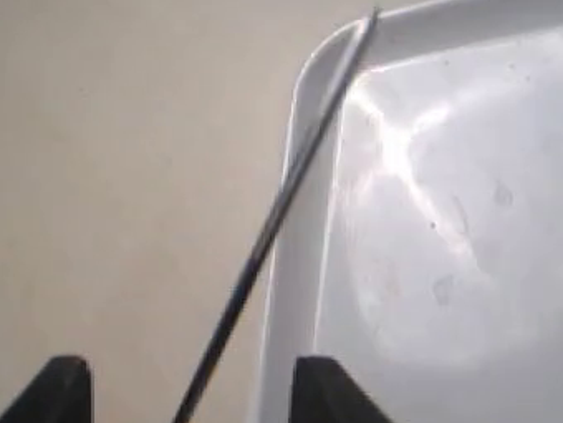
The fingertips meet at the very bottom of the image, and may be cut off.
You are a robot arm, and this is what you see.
- lateral correction for the tray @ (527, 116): Right 10.5 cm.
- jaw tips to the tray forward along the approach axis: 14.4 cm.
